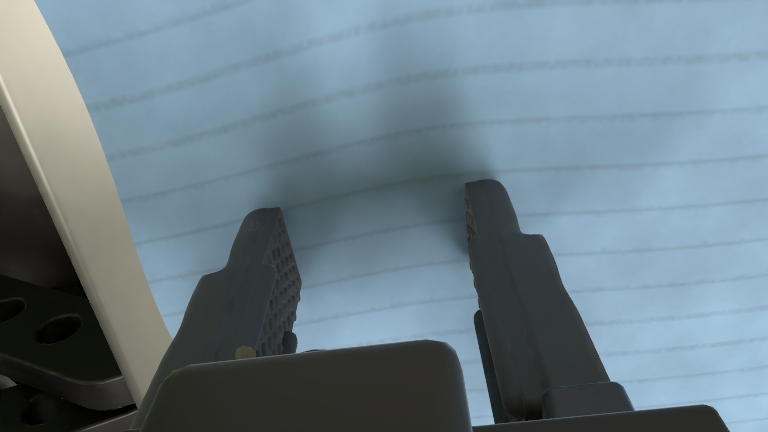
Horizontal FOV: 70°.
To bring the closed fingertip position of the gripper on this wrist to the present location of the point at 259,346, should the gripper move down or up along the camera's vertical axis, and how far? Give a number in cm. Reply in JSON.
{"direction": "down", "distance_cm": 2.3}

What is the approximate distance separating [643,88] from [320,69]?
0.081 metres

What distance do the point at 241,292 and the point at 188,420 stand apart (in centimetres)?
7.1

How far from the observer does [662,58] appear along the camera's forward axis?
132 millimetres

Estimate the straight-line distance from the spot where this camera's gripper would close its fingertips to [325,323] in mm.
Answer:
39

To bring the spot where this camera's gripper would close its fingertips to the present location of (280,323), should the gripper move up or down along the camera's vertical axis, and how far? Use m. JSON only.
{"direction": "down", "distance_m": 0.022}

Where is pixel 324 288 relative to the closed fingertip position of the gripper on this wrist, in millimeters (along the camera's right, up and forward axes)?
(-17, -17, 11)

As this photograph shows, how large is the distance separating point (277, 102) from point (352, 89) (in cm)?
1.9

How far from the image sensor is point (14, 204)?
391 millimetres

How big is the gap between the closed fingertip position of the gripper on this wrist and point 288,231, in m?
0.026

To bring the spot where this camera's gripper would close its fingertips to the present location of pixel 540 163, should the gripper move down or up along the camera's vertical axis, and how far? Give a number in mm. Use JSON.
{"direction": "up", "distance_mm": 20}

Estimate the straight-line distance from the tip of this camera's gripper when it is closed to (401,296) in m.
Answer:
0.024

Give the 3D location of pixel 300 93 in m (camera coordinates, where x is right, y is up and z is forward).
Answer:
(-0.021, 0.031, 0.137)

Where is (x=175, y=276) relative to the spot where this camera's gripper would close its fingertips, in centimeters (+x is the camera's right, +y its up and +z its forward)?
(-6.2, -1.3, 0.8)

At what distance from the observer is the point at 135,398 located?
0.198 meters

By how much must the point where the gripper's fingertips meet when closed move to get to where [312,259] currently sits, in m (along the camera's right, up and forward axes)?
(-0.020, -0.007, 0.005)

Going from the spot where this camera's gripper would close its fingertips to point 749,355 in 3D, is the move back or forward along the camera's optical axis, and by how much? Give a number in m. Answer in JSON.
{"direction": "forward", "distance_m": 0.026}

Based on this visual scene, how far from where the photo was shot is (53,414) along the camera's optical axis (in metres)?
0.311

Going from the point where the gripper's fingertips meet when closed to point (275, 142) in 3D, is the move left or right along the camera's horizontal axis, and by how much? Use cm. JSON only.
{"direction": "left", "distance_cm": 2.7}

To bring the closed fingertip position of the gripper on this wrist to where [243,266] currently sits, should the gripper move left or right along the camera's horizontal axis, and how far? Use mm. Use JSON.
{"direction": "left", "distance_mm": 31}
